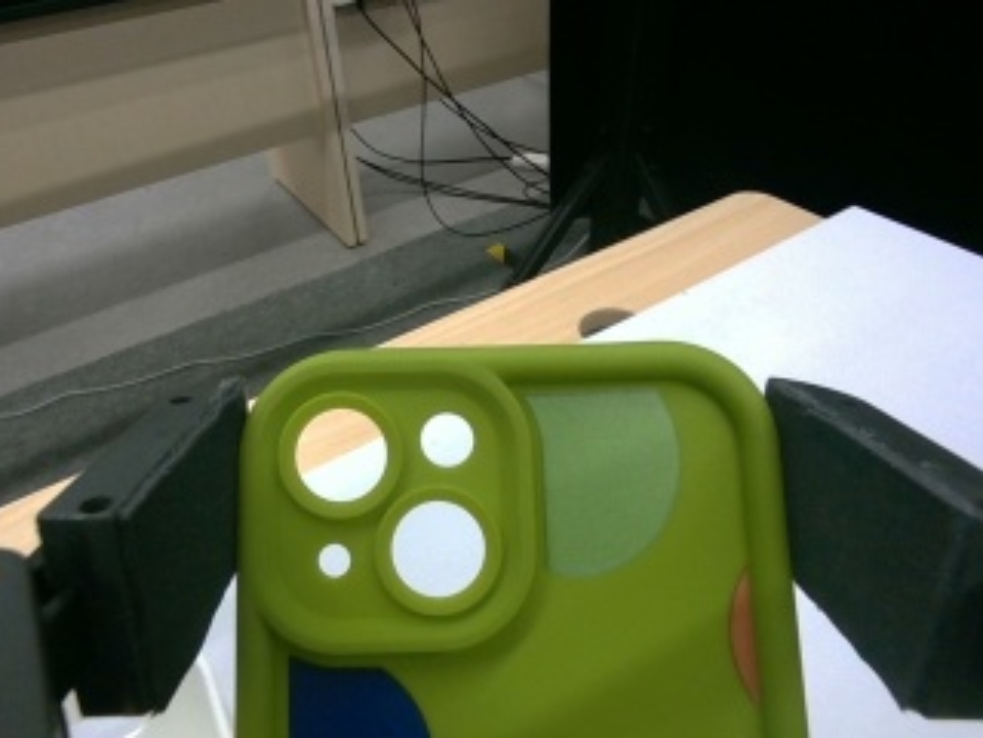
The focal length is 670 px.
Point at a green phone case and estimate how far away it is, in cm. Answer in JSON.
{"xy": [517, 576], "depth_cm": 8.5}
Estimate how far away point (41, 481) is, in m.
1.275
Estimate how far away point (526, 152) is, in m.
2.071
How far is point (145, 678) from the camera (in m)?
0.068
